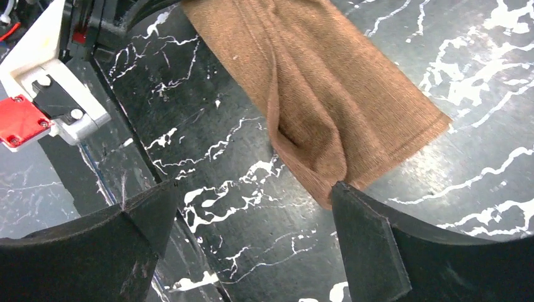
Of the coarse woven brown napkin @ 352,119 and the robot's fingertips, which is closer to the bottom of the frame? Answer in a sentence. The robot's fingertips are nearer the bottom of the frame than the coarse woven brown napkin @ 352,119.
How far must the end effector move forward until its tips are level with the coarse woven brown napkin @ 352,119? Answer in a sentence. Projected onto the approach axis, the distance from the fingertips to the coarse woven brown napkin @ 352,119 comes to 2.6 in.
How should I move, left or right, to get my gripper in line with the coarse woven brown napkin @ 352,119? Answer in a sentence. To reach the coarse woven brown napkin @ 352,119, the hand has to go right.
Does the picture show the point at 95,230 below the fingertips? Yes.
